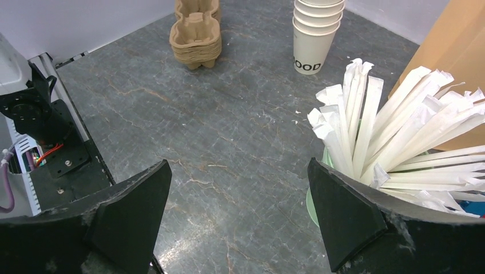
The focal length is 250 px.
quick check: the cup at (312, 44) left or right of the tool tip right
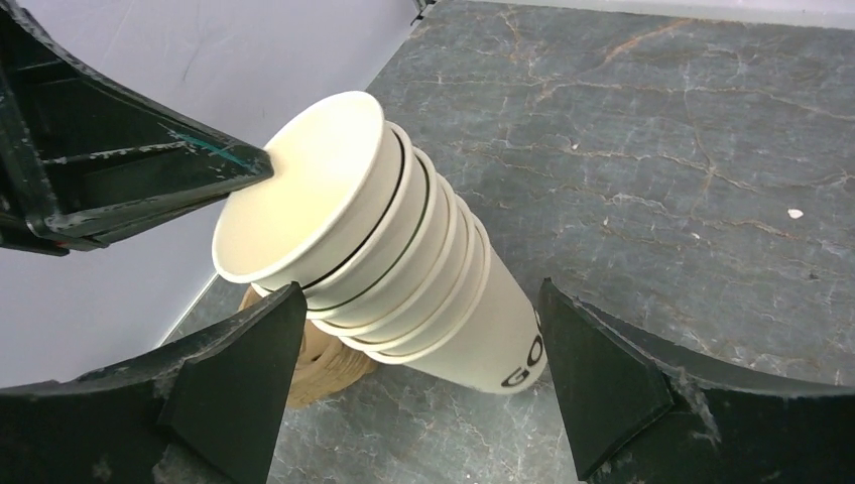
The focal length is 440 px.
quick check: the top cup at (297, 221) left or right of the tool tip left
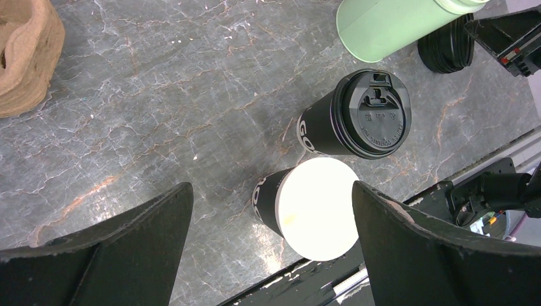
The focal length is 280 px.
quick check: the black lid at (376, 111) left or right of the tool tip right
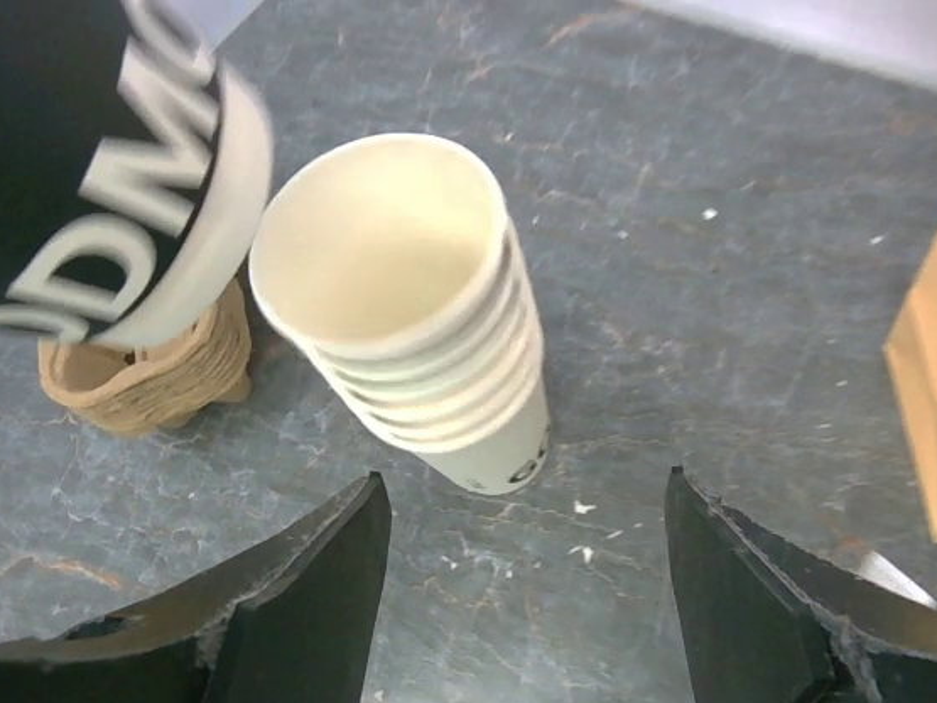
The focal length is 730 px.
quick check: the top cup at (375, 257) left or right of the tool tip left
